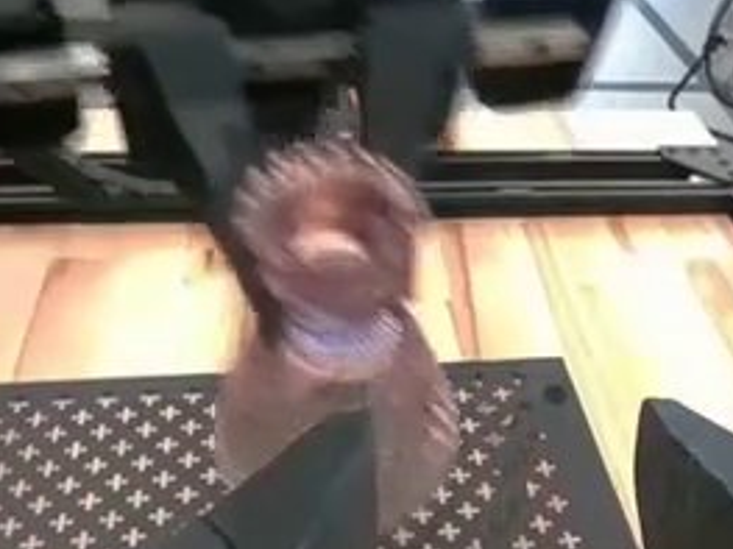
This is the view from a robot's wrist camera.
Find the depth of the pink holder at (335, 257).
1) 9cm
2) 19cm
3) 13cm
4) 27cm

2

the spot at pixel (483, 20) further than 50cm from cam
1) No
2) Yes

1

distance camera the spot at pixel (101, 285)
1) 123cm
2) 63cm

2

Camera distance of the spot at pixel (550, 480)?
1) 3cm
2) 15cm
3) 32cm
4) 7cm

3

